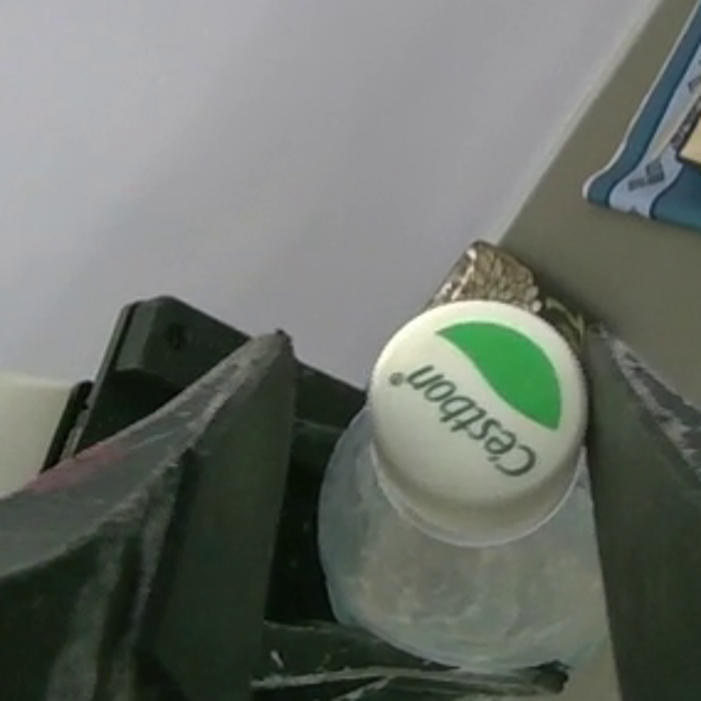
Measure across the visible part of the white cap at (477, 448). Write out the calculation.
Physical size ≈ 3.6 cm
Endpoints: (477, 302), (477, 544)
Size in pixels = 544 - 302 = 242 px
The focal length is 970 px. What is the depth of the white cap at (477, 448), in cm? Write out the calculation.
Distance = focal length × physical size / size in pixels = 970 × 3.6 / 242 = 14.4 cm
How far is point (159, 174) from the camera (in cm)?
77.7
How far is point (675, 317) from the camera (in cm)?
71.3
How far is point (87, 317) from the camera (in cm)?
77.9
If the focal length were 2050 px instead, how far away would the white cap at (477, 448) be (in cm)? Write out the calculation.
Distance = focal length × physical size / size in pixels = 2050 × 3.6 / 242 = 30.5 cm
